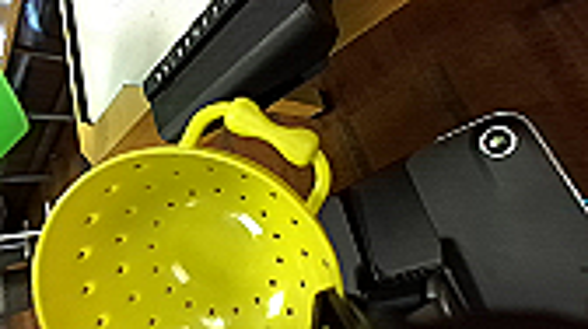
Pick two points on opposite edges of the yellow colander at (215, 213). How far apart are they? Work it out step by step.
True size ≈ 13.3 cm
Opposite edges: (54, 213), (316, 213)
Size in pixels = 316 - 54 = 262 px
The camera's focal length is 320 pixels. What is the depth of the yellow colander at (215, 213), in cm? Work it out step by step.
Distance from the camera = focal length · true size / size in pixels = 320 · 13.3 / 262 = 16.2 cm
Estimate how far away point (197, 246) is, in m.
0.18
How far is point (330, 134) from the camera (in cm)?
111.8
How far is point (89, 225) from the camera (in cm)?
16.9
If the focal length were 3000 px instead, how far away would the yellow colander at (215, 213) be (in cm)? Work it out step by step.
Distance from the camera = focal length · true size / size in pixels = 3000 · 13.3 / 262 = 152.3 cm
